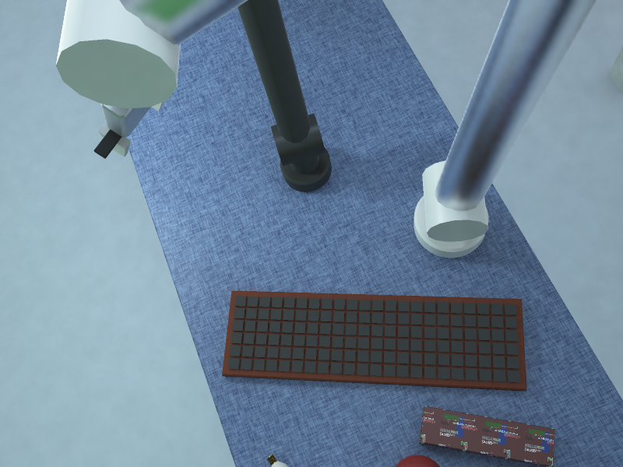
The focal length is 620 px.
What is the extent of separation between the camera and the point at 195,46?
1.159 meters

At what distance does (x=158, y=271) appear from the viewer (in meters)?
1.983

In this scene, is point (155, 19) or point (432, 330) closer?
point (155, 19)

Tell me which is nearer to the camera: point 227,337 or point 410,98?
point 227,337

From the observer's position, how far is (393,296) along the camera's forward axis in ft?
3.035

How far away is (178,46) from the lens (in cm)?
46.7

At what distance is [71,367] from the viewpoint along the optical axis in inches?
74.97

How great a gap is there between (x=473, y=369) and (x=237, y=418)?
0.347 m

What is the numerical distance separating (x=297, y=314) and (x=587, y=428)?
42.9 cm

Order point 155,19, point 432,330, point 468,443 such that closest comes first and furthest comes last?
point 155,19 → point 468,443 → point 432,330

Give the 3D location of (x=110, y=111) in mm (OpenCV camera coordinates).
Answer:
(-184, -111, 567)

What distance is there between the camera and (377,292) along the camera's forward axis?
945 mm

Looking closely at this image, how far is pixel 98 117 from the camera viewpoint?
2.228 m

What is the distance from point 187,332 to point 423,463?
3.998 ft

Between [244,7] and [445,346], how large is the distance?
529 millimetres

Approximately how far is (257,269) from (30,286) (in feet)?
4.377

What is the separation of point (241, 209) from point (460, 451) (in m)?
0.496

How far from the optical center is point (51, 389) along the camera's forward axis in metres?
1.888

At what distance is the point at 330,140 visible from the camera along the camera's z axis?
105.0 centimetres

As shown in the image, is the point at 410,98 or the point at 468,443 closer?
the point at 468,443

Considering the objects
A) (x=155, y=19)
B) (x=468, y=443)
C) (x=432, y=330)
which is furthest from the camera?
(x=432, y=330)

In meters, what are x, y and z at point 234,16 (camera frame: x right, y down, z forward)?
(-0.145, -0.410, 1.172)

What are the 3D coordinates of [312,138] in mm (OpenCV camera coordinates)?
(2, -140, 908)
